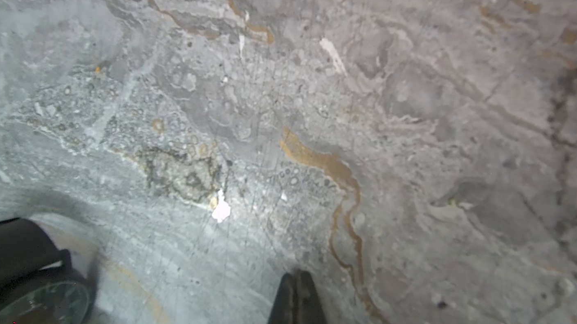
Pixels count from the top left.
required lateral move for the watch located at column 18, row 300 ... left
